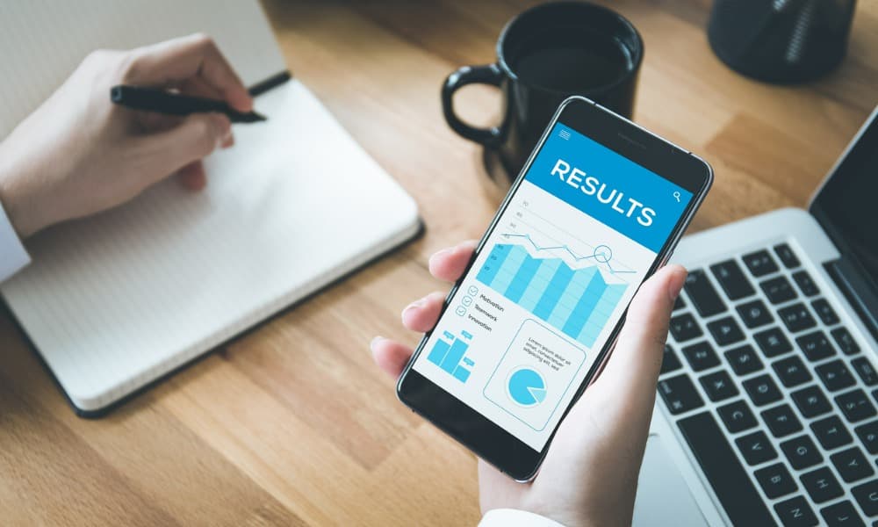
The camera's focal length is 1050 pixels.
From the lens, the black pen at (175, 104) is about 76.7 cm away.
